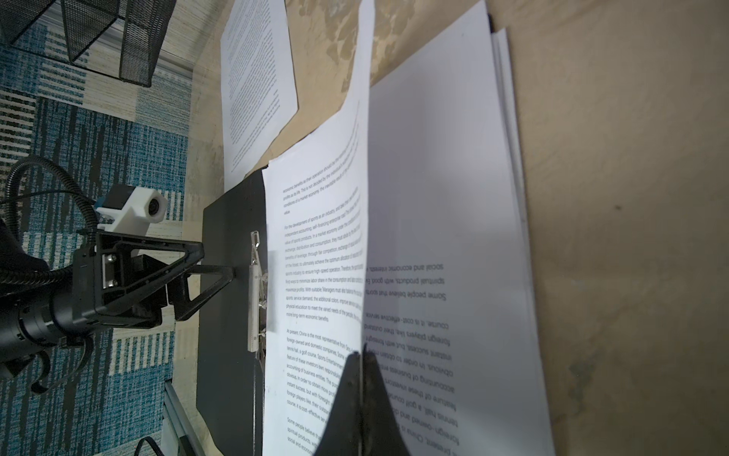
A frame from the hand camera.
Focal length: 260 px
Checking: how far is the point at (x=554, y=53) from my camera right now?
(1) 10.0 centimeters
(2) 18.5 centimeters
(1) 10.0 centimeters
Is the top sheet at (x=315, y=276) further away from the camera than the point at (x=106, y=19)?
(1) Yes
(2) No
(2) No
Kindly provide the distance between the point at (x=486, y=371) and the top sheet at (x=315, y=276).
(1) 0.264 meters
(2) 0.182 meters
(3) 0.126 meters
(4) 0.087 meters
(3) 0.126 meters
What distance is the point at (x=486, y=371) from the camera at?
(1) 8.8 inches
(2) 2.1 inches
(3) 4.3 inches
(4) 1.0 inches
(3) 4.3 inches
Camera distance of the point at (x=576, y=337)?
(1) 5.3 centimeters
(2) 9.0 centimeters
(2) 9.0 centimeters
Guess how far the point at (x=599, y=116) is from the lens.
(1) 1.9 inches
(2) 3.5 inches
(2) 3.5 inches
